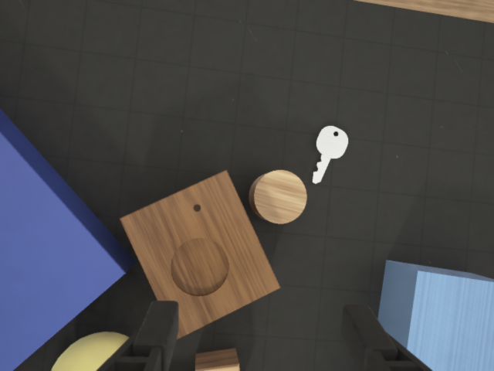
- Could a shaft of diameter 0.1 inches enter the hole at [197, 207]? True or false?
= true
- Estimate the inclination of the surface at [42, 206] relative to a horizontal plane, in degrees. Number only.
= 0
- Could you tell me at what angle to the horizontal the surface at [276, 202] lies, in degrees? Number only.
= 0
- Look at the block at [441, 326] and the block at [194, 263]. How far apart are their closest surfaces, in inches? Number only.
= 3.5
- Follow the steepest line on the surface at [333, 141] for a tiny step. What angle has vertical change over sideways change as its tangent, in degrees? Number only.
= 0
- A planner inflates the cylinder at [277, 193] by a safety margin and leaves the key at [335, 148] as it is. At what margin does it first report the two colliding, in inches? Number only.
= 0.5
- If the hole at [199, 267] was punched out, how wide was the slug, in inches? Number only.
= 1.4
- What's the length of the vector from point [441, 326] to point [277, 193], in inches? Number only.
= 5.4
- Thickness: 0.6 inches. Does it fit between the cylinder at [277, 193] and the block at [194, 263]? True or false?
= false
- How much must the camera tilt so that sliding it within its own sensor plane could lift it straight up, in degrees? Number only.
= 83
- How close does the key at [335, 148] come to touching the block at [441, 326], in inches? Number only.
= 3.1
